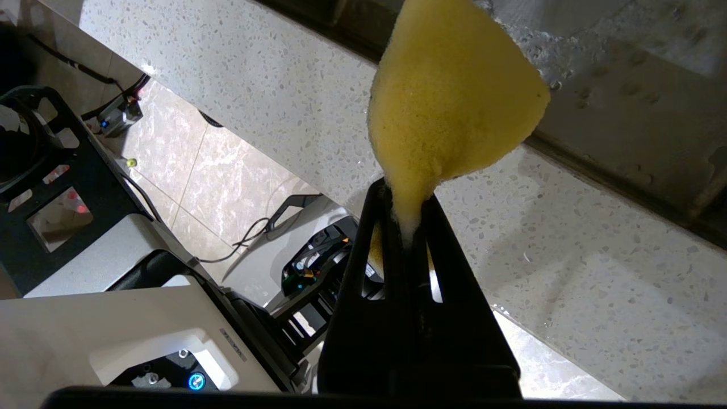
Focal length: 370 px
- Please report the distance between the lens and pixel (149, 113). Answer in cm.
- 151.9 centimetres
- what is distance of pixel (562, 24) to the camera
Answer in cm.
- 37.1 centimetres
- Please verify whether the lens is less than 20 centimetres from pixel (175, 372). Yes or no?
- No
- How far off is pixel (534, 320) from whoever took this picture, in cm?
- 23.4 centimetres
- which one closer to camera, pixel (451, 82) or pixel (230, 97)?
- Pixel (451, 82)
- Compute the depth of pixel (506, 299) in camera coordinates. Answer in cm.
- 23.8 centimetres
